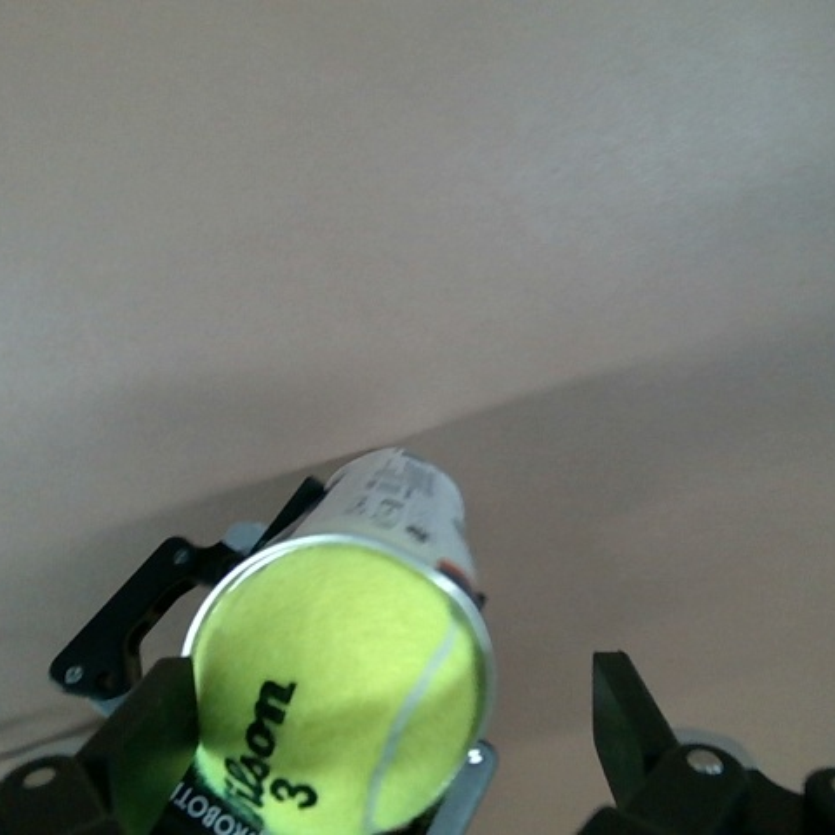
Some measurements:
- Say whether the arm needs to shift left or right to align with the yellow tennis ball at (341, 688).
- left
